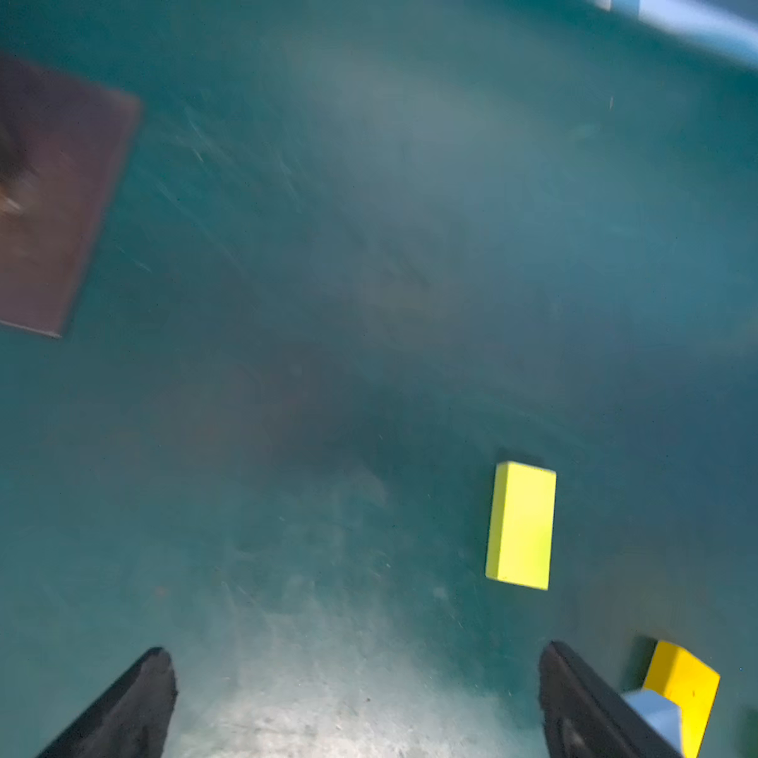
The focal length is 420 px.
- Depth to the outer orange-yellow block at <524, 487>, please.
Options: 22.8 centimeters | 14.4 centimeters
- 22.8 centimeters
- Do I correct left or right to get aligned with the outer orange-yellow block at <524, 487>?
Options: left | right
- right
